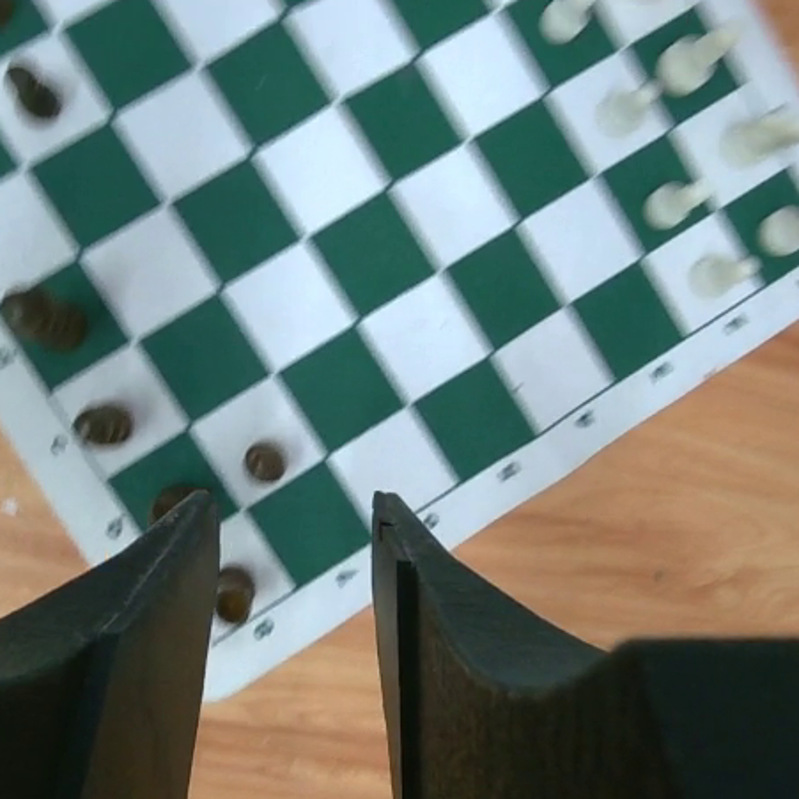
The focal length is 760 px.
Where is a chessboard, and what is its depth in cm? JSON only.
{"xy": [333, 243], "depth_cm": 28.9}
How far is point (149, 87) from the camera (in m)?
0.281
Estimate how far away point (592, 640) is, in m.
0.305
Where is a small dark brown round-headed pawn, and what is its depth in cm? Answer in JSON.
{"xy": [103, 424], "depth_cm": 27.6}
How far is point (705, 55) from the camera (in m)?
0.296
